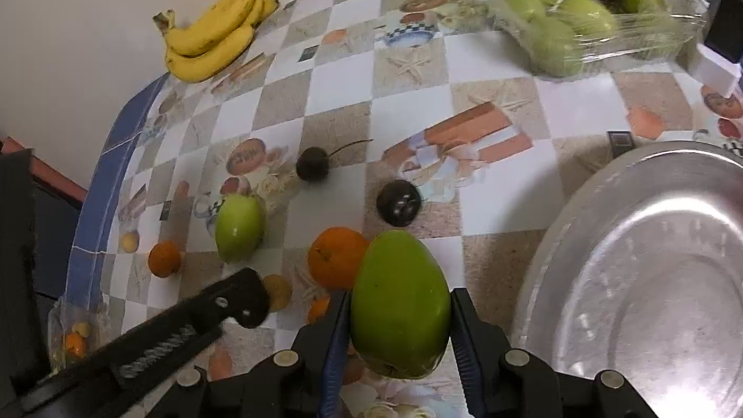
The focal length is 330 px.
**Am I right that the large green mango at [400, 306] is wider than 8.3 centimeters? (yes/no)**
no

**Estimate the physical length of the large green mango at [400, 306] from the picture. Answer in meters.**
0.056 meters

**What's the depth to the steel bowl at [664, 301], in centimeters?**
13.8 centimeters

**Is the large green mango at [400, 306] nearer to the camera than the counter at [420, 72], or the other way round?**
the large green mango

